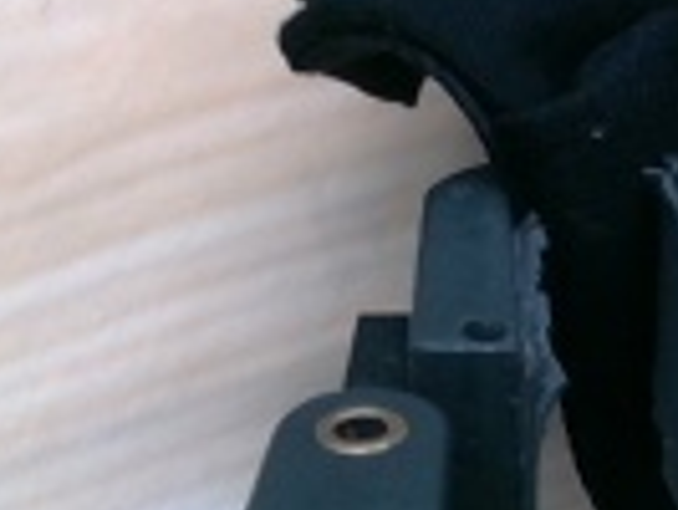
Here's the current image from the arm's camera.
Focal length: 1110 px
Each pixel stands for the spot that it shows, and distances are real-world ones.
spatial distance the spot at [461, 43] to the spot at [588, 186] - 1.8 centimeters
camera range to the spot at [221, 84] - 21.2 centimeters
the spot at [119, 89] observed depth - 21.3 centimeters
straight-line distance the spot at [196, 492] to the spot at [517, 84] - 9.5 centimeters
